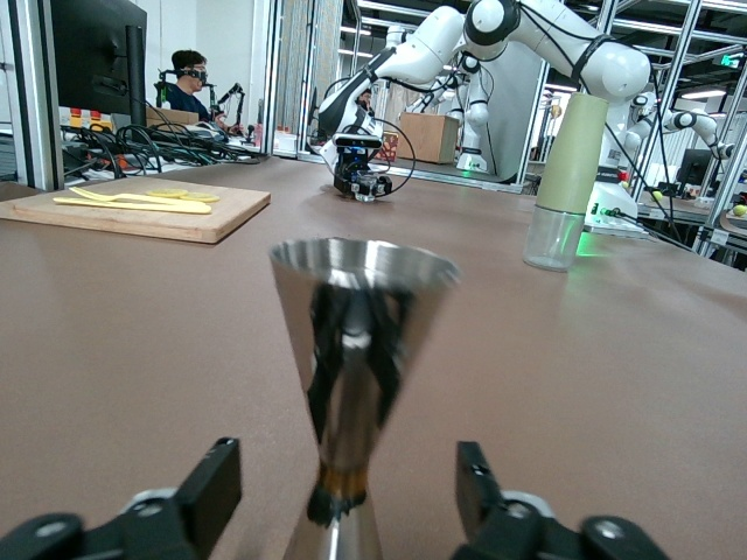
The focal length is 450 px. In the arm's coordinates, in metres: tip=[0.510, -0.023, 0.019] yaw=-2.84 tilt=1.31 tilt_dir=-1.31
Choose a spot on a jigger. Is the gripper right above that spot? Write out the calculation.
Jigger: at (362, 315)
Spot straight below the gripper: (341, 525)
Offset right in the image ≈ -0.001 m
Offset up in the image ≈ -0.028 m, after correcting for the viewing angle (in raw pixels, the point is above the landing spot)
Image right, in the arm's axes = (cos(yaw), sin(yaw)) = (cos(-2.84), sin(-2.84)) = (-0.955, -0.297)
Image up, in the arm's axes = (-sin(yaw), cos(yaw)) = (0.297, -0.955)
Move = offset right × image right + offset up × image up = -0.001 × (-0.955, -0.297) + (-0.028) × (0.297, -0.955) = (-0.007, 0.027) m
Goal = tip + move = (0.510, -0.023) + (-0.007, 0.027) = (0.503, 0.004) m
Distance to move = √((-0.007)² + 0.027²) = 0.028 m
Lined up (within 0.02 m)? 0.028 ≥ 0.02, so no
